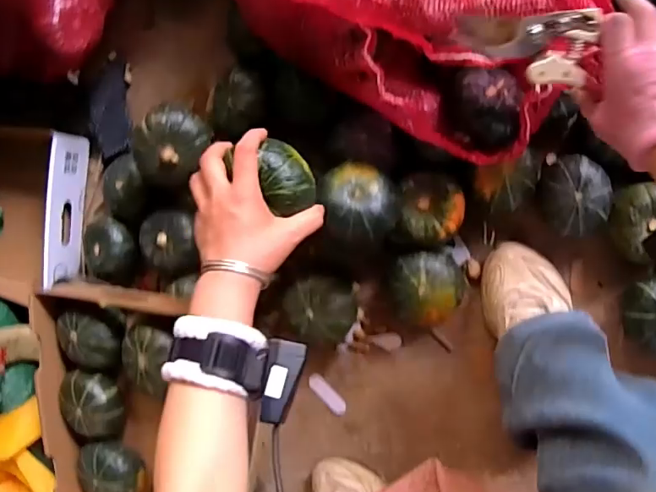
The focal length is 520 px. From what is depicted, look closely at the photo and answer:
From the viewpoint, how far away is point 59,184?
0.678 m

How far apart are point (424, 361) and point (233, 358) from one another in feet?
1.094

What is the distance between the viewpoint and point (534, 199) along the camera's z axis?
1.920 ft

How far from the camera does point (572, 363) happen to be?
363mm

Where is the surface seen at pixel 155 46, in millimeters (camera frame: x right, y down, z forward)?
(-263, -297, 709)

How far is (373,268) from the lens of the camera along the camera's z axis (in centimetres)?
64.3

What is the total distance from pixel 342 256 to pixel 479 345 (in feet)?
0.681

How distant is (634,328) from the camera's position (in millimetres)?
557

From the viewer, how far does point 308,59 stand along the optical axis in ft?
1.791

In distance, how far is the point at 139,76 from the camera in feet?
2.356

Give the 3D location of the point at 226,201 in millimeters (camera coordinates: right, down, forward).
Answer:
(-86, -38, 434)

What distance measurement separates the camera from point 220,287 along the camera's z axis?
0.412 m

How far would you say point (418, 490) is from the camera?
1.897 feet

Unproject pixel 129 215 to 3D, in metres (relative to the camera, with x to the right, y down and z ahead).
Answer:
(-0.273, -0.040, 0.674)

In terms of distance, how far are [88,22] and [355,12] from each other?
0.364m
